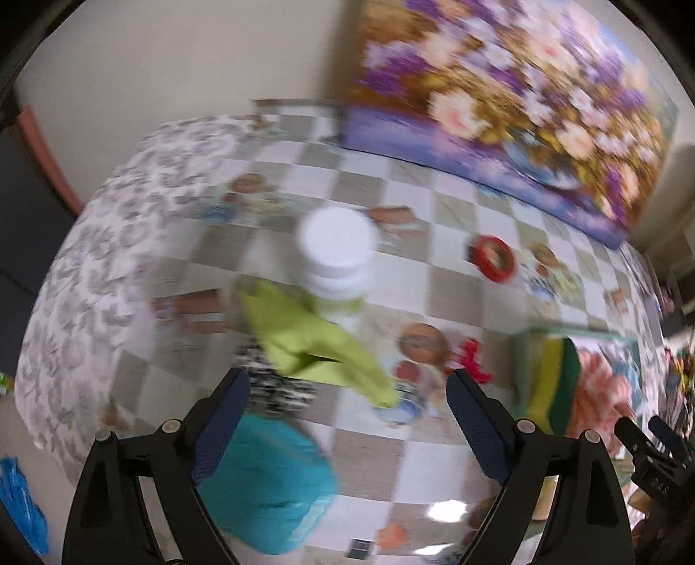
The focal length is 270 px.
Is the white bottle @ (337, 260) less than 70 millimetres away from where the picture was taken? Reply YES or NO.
NO
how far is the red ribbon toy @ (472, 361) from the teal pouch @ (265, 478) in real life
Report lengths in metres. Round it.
around 0.19 metres
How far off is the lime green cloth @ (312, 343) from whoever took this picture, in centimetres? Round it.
around 21 centimetres
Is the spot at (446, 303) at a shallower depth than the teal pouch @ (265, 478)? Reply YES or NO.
NO
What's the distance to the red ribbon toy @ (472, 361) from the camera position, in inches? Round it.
around 9 inches
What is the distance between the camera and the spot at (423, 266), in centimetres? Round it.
around 28 centimetres
